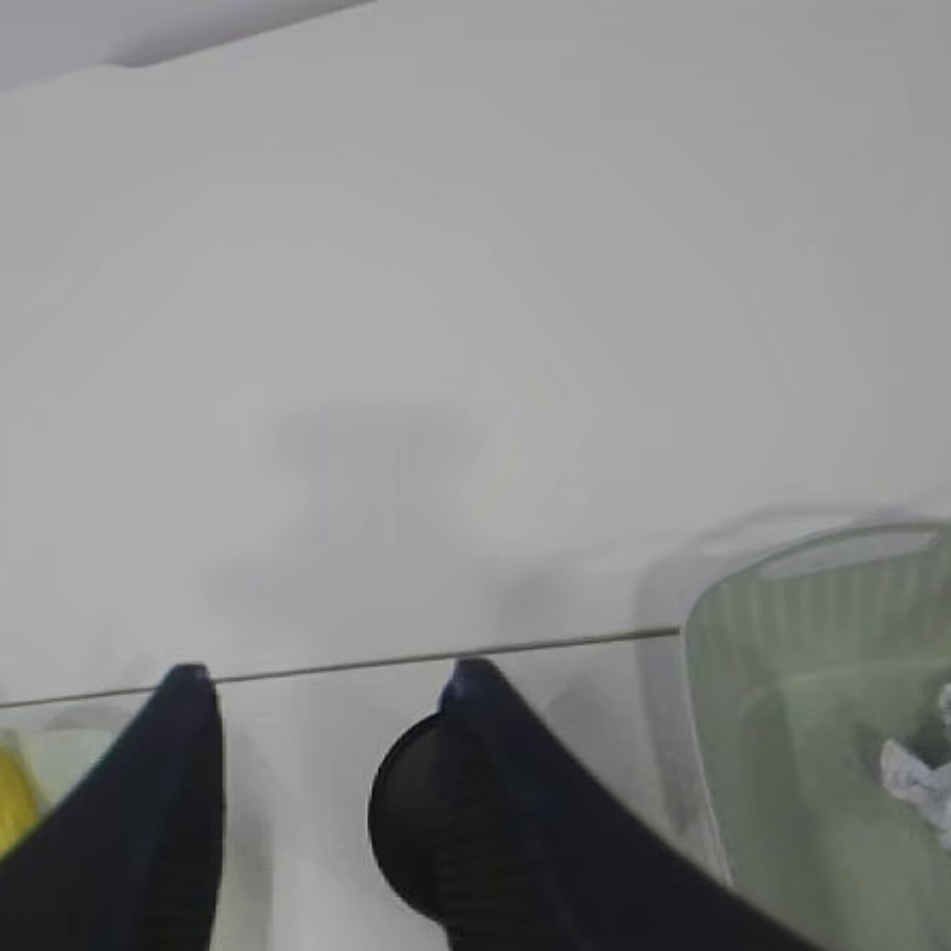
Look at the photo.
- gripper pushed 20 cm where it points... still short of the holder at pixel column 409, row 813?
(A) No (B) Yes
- B
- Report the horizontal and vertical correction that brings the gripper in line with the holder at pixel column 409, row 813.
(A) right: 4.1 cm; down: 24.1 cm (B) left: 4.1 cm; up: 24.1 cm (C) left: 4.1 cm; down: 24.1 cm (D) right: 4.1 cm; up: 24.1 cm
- A
